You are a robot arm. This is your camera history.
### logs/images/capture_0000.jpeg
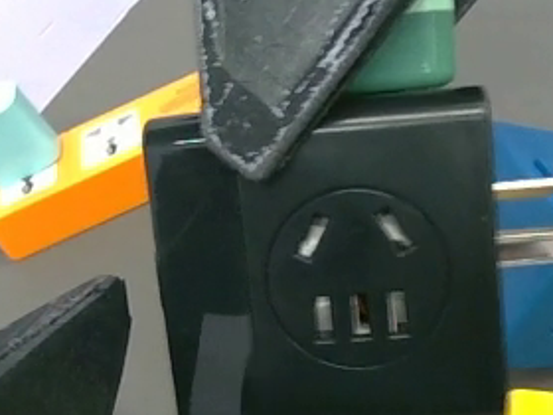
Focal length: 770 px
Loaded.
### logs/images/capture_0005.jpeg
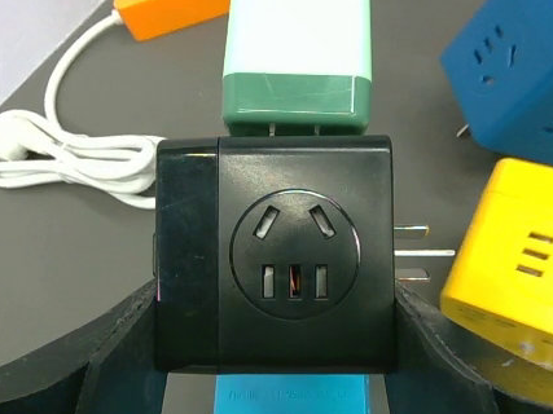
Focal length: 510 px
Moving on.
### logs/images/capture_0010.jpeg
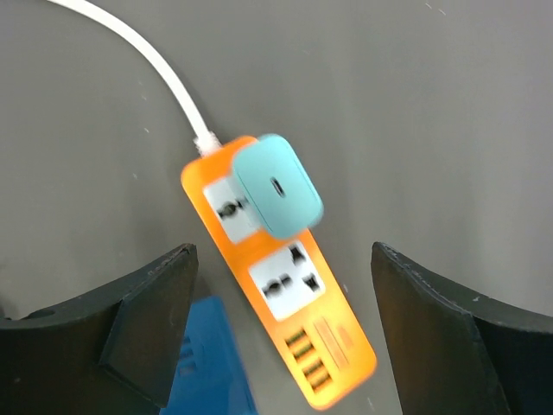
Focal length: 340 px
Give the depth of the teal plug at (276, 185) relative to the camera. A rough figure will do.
Roughly 15 centimetres.
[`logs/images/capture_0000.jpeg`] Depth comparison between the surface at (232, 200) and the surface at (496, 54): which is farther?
The surface at (496, 54).
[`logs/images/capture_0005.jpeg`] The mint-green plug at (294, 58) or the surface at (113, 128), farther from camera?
The surface at (113, 128).
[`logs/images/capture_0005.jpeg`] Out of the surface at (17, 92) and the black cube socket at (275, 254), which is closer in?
The black cube socket at (275, 254).
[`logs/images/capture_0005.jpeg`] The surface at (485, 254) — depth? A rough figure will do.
Roughly 17 centimetres.
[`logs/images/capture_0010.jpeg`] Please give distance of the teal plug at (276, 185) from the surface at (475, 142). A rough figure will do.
Roughly 19 centimetres.
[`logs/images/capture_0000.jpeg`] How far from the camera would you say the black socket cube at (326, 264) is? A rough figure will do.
Roughly 13 centimetres.
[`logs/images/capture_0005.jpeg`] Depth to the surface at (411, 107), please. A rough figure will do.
Roughly 28 centimetres.
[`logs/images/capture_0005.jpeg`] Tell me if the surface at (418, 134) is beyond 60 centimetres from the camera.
No.
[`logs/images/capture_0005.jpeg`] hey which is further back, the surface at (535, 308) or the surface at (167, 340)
The surface at (535, 308).
